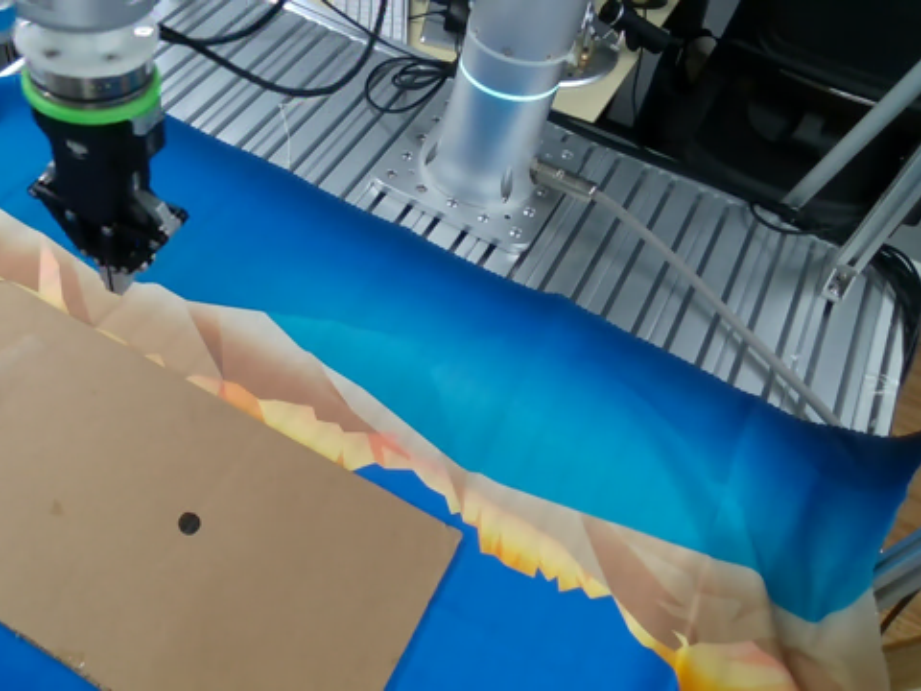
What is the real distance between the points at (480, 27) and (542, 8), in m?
0.08
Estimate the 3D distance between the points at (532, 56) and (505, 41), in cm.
3.5
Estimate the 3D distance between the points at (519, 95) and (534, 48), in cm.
6.2
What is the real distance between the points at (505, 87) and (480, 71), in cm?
3.5
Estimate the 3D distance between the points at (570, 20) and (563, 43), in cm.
2.8
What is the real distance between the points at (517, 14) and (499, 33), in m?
0.03
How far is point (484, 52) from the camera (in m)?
0.99
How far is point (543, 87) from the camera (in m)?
1.01
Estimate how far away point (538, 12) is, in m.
0.93
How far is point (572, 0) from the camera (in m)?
0.92
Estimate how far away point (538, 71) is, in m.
0.99
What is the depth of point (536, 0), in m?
0.92
